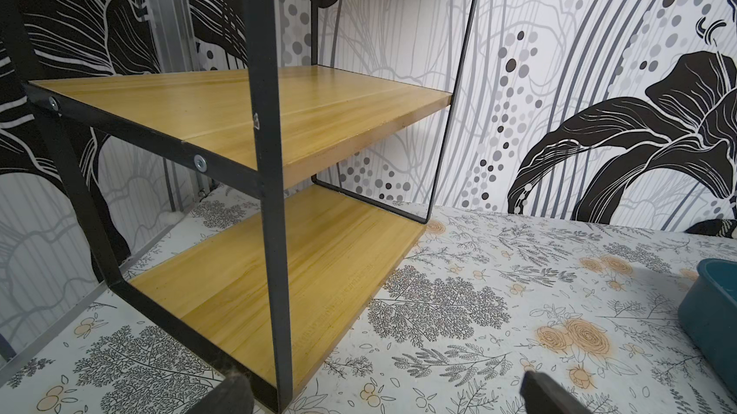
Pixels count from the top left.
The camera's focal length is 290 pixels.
> how far do I still have to push forward to be even with the dark teal storage box @ (718, 306)
Answer in a sentence.
It's 15.1 centimetres.
> Teleop check — nudging the hand 30 centimetres forward, would it still be short of the floral cloth @ (510, 295)?
nope
> Looking at the image, is the dark teal storage box @ (718, 306) situated on the gripper's left or right? Tell me briefly.
The dark teal storage box @ (718, 306)? right.
